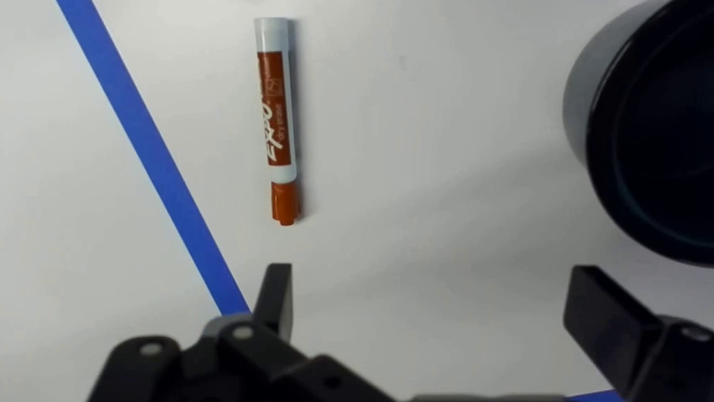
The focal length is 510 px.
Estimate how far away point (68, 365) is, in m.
0.43
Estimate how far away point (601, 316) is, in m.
0.14
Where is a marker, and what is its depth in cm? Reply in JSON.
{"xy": [273, 26], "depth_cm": 27.9}
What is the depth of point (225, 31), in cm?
29.6
